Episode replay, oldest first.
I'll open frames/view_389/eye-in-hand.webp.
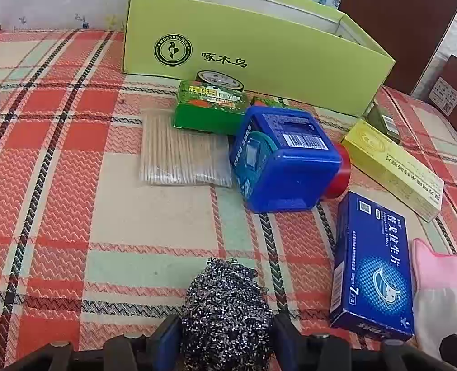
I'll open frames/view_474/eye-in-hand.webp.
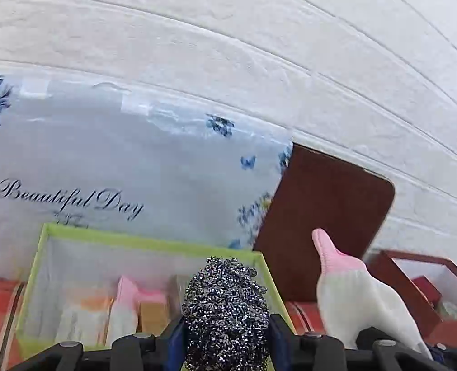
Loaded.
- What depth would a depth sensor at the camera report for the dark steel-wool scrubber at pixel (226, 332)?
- 4.7 in
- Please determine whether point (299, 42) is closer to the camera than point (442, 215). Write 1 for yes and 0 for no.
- 1
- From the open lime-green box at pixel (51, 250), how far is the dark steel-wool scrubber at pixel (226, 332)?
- 12.4 in
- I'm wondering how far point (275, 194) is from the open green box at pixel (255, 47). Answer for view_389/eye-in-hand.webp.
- 6.6 in
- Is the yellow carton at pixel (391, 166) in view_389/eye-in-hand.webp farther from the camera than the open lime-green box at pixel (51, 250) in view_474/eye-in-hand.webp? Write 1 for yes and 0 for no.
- 0
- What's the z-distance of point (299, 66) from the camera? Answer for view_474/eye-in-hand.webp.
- 14.6 in
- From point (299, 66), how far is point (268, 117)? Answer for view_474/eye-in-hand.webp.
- 2.9 in
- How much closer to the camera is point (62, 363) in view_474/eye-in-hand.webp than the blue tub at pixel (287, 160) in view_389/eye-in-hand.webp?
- 4.9 in
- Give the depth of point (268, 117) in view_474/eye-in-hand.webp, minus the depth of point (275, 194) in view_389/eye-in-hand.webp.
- 6.9 in
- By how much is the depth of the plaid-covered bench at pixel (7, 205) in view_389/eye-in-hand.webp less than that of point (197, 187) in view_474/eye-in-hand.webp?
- 7.8 in
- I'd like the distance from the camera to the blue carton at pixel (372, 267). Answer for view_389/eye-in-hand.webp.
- 7.8 in
